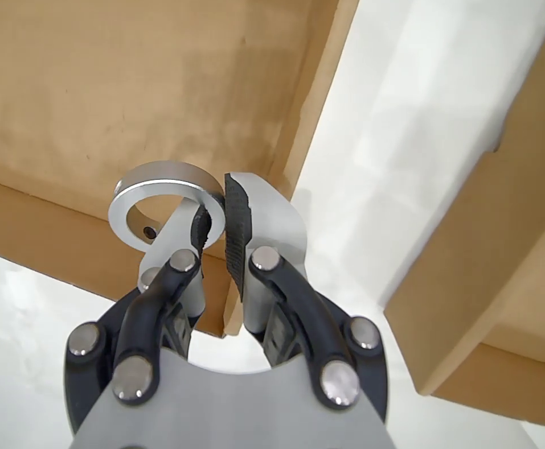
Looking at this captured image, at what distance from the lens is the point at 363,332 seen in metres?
0.08

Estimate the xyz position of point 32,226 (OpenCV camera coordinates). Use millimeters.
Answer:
(-180, 3, 183)

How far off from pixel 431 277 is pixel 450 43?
0.458 feet

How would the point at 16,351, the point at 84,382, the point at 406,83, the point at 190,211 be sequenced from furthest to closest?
the point at 16,351, the point at 406,83, the point at 190,211, the point at 84,382

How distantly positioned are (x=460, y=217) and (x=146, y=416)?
0.19 metres

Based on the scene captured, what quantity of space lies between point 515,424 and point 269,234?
1.192 feet

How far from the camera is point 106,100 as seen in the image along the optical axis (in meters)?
0.17

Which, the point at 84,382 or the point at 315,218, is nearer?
the point at 84,382

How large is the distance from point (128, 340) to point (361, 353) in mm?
57

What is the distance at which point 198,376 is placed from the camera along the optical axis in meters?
0.06

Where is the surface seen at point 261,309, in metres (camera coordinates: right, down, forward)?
(-0.005, 0.027, 0.091)

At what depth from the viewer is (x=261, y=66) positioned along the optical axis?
0.15 metres

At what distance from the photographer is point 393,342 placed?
25.0 cm

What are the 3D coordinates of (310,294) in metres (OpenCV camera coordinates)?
(0.009, 0.020, 0.080)

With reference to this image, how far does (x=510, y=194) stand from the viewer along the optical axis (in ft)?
0.48

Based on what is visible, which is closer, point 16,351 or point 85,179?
point 85,179

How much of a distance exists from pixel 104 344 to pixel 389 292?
0.677 ft

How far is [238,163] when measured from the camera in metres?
0.18

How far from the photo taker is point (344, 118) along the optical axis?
16.9cm

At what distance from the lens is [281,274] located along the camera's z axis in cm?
8.4

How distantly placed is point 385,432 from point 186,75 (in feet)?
0.60

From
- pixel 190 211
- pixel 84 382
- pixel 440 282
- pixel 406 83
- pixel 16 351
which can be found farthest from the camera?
pixel 16 351
